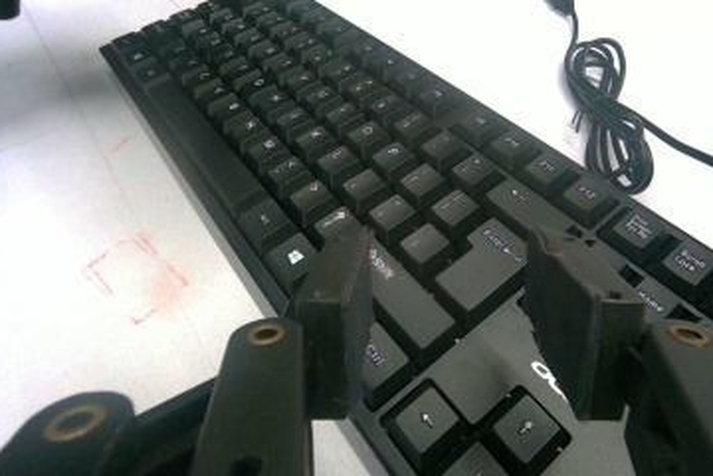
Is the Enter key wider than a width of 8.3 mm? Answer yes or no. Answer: yes
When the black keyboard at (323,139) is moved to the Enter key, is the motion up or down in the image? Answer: down
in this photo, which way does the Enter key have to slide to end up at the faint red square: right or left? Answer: left
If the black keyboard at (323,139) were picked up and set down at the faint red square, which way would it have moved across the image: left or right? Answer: left
